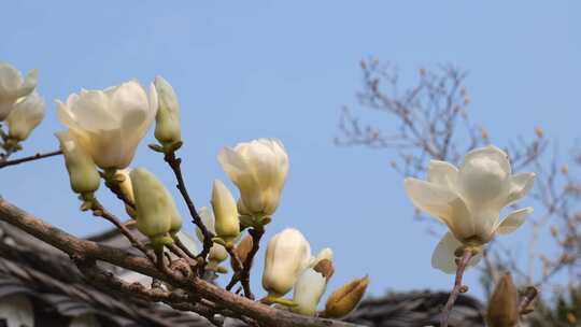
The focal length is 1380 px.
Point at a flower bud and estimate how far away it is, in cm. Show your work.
Pixel: (256, 175)
Edge pixels: (253, 141), (261, 223)
Apparent span = sqrt((261 - 253)^2 + (223 - 141)^2) = 82 px
Actual span ≈ 7.0 cm
Depth = focal length * actual span / apparent span = 1380 * 7.0 / 82 = 117.8 cm
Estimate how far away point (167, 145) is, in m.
1.16
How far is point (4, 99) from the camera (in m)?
1.35
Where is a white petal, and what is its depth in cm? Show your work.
Pixel: (437, 201)
Edge pixels: (405, 182), (468, 219)
Apparent span = sqrt((468 - 405)^2 + (219 - 182)^2) = 73 px
Actual span ≈ 6.2 cm
Depth = focal length * actual span / apparent span = 1380 * 6.2 / 73 = 117.2 cm
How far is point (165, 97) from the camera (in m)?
1.16
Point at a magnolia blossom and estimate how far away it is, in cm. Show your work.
Pixel: (470, 201)
Edge pixels: (431, 258), (510, 169)
Apparent span = sqrt((510 - 431)^2 + (258 - 169)^2) = 119 px
Actual span ≈ 9.9 cm
Depth = focal length * actual span / apparent span = 1380 * 9.9 / 119 = 114.8 cm
